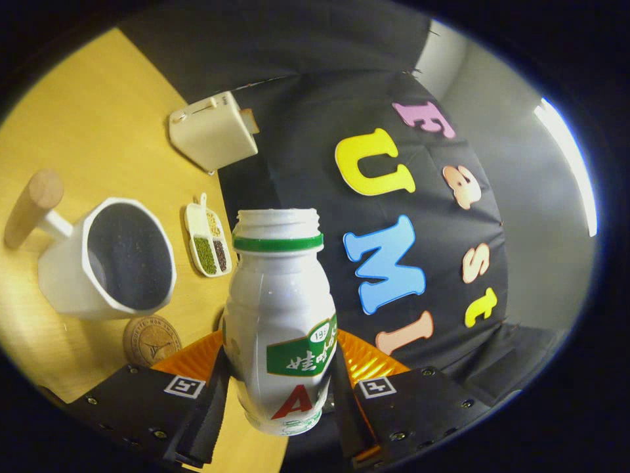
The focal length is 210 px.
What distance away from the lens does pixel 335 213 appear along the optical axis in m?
0.825

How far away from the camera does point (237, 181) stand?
837mm

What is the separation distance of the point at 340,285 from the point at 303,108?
3.217 ft

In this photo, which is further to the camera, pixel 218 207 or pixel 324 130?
pixel 324 130

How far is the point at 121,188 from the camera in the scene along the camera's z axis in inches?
7.67

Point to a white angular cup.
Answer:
(112, 259)

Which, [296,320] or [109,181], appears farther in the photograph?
[109,181]

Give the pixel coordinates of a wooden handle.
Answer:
(33,207)

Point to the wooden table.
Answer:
[82,118]

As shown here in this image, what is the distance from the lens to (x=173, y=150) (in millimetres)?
390

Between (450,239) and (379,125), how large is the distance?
2.347 ft

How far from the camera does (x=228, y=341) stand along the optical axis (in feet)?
0.293

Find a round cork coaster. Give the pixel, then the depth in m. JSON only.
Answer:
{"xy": [151, 341], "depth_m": 0.154}

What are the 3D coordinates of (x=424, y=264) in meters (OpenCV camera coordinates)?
(0.455, 0.125, 0.804)

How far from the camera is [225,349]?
0.311 feet

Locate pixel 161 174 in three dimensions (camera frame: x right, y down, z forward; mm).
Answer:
(-287, -142, 318)

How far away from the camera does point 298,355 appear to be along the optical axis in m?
0.082

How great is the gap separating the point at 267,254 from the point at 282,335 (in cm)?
4.0

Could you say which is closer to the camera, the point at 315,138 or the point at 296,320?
the point at 296,320

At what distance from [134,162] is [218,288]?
315 millimetres

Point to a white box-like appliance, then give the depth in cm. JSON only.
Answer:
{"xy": [214, 131], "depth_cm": 37.2}

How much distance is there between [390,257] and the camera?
0.801m

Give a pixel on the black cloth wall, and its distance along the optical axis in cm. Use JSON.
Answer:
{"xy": [319, 98], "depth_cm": 93.7}
